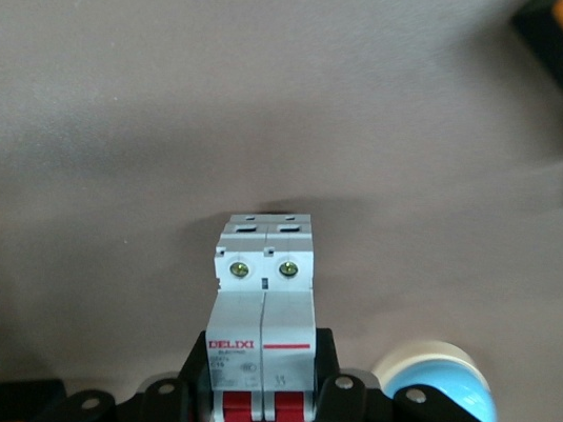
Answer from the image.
Relative to the camera, is the breaker near (265,317) farther off than the spot at pixel (345,89)? no
What is the true 3D distance from the breaker near (265,317) to the spot at pixel (345,89)? I need it in millimeters. No need to be exact. 109 mm
Depth of the spot at pixel (51,94) from the viewer? I need it in millimeters. No need to be exact. 189 mm
Guess how far the spot at pixel (287,179) is from the lens. I need it in millimeters. No need to be exact. 199 mm
Looking at this photo, is the spot at pixel (405,177) farther from the camera than the spot at pixel (53,350)? no
Tell me the distance between the camera and the spot at pixel (361,9). I need it in millimeters. No need to be exact. 176 mm
What is the distance between the camera and the spot at pixel (527,5)? I need it in millimeters. No need to be exact. 167 mm
